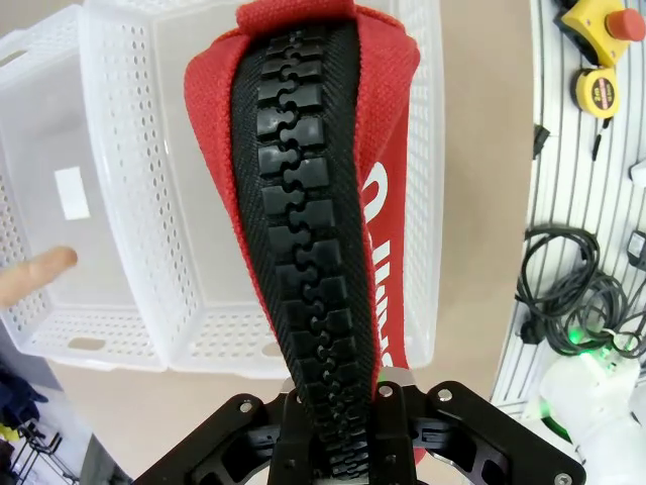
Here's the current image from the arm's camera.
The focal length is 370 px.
Question: Please verify whether the lens is less than 10 inches from point (389, 347). Return a boolean.
Answer: true

Question: Identify whichever of point (47, 342) and the pouch at (304, 202) lies farther from the camera. Tell me briefly.
Answer: My answer is point (47, 342).

Question: Need depth of the tape measure at (598, 91) from the camera. Tell me briefly.
Answer: 12.2 inches or so.

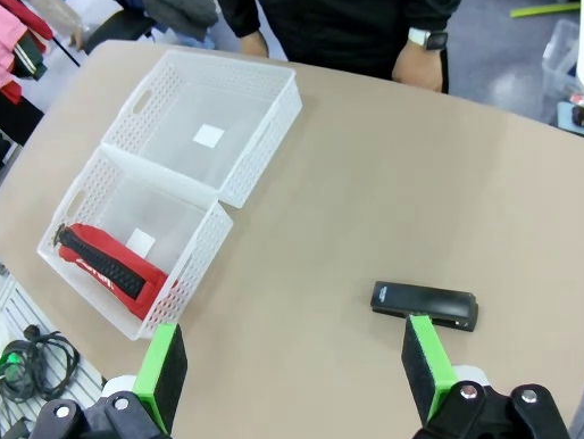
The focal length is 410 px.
Question: Please verify whether the lens is less than 10 inches from the stapler at (424, 304). Return a boolean.
Answer: false

Question: Identify whichever of point (39, 51) and point (6, 388) lies farther from the camera. Tell me briefly.
Answer: My answer is point (39, 51).

Question: Need depth of point (194, 224) from the camera. Tell me briefly.
Answer: 23.7 inches or so.

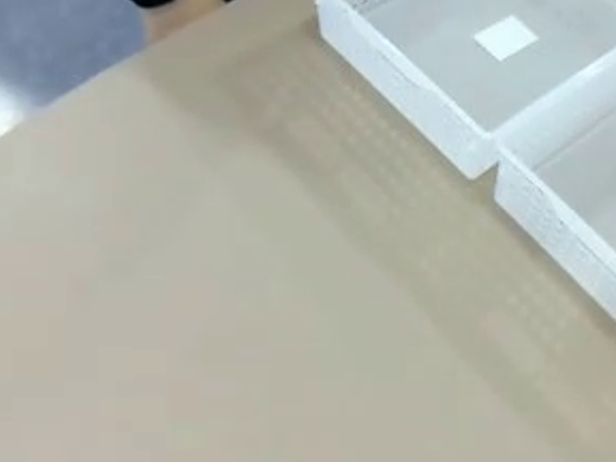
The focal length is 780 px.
Question: Please verify whether the lens is less than 90 inches from point (33, 99). Return a boolean.
Answer: true

Question: Need depth of point (366, 90) from the camera. Tell me briefly.
Answer: 25.1 inches or so.

